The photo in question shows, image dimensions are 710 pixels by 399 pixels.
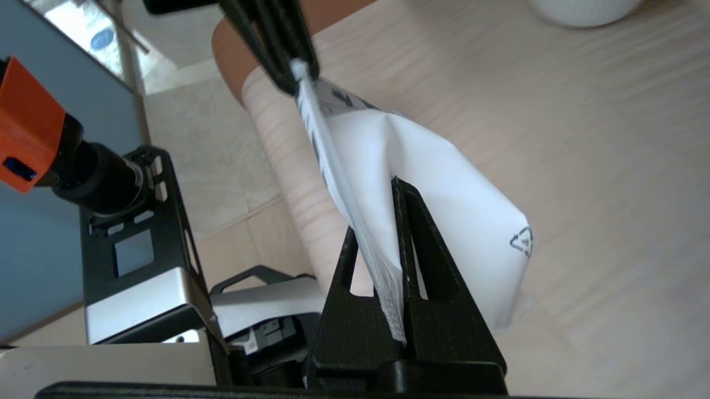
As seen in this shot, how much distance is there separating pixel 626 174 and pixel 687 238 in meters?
0.052

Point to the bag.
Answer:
[455, 194]

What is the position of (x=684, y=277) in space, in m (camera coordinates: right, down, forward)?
(0.194, 0.046, 0.210)

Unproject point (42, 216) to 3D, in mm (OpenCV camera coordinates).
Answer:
(-749, 38, 841)

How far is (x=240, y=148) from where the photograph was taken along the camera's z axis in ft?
4.447

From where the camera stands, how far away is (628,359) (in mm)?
198

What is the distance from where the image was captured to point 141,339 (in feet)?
1.499

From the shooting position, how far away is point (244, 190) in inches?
50.08

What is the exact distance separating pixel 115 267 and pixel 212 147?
96.4 centimetres

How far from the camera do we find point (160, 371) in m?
0.352

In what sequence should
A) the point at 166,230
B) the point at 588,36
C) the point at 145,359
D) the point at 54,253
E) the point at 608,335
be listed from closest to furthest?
the point at 608,335, the point at 588,36, the point at 145,359, the point at 166,230, the point at 54,253

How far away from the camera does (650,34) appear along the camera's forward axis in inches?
11.10

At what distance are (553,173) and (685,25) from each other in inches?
6.55

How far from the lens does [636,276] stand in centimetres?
21.6

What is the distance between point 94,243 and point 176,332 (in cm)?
19.7

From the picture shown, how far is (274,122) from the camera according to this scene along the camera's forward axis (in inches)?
13.21

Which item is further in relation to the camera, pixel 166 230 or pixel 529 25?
pixel 166 230

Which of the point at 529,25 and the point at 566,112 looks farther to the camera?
the point at 529,25
